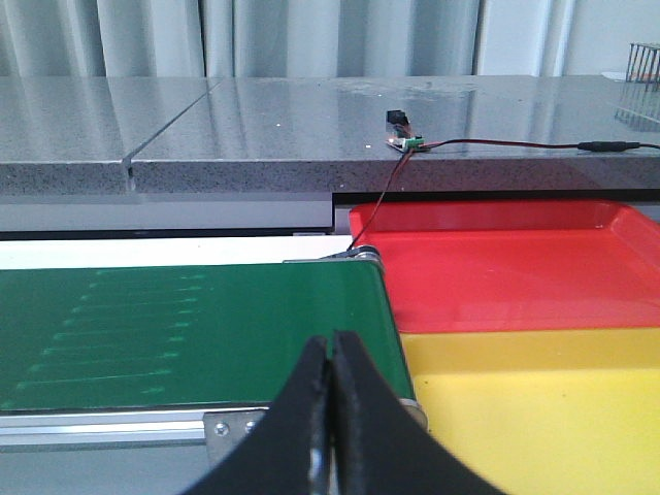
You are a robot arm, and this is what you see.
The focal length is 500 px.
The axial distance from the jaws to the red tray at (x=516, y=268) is thirty-seven centimetres.
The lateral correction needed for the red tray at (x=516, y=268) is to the right.
